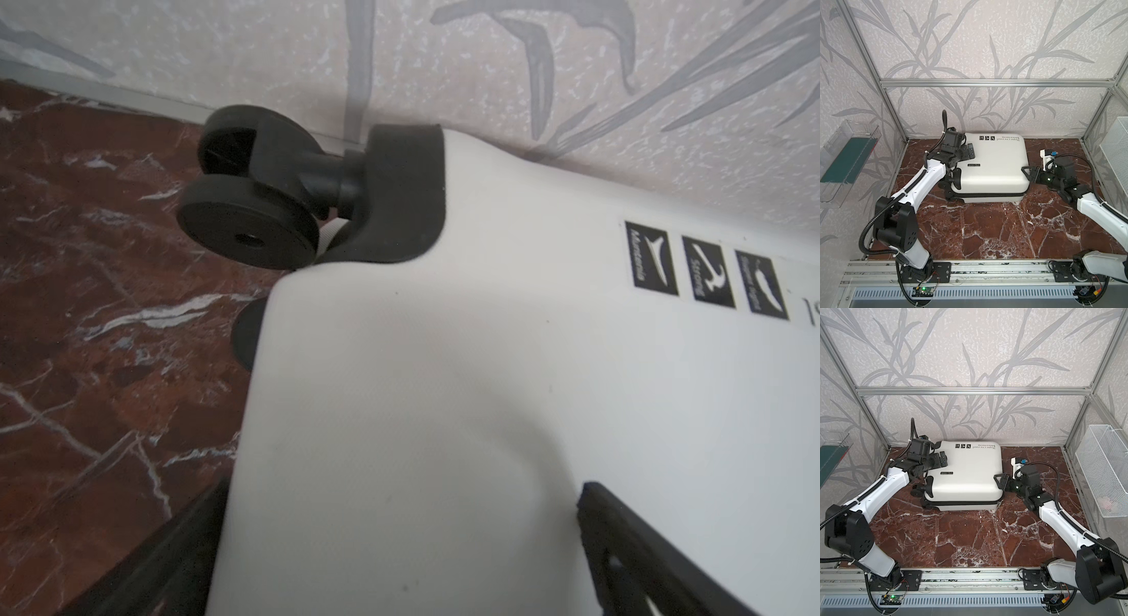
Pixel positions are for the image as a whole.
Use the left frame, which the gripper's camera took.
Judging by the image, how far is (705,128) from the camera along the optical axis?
14.91 inches

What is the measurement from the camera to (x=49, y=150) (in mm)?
308

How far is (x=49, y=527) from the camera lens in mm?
229

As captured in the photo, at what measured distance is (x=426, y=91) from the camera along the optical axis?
0.35 m

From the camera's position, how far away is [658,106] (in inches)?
14.09

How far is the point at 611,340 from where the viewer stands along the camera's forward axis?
0.397ft

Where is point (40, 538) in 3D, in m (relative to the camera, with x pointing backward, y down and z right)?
(-0.227, 0.142, -0.244)

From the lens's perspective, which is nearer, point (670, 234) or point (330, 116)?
point (670, 234)

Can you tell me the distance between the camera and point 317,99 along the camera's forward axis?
1.206 ft

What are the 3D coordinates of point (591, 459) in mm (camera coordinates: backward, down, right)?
(-105, 43, 55)

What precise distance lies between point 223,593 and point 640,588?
0.296 ft

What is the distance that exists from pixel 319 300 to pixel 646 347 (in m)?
0.11

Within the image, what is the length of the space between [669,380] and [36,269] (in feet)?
1.39

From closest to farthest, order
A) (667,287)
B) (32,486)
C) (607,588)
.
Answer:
(607,588)
(667,287)
(32,486)

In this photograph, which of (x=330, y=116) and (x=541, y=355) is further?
(x=330, y=116)

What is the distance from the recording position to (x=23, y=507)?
22.9 cm

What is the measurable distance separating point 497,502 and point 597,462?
3.5cm
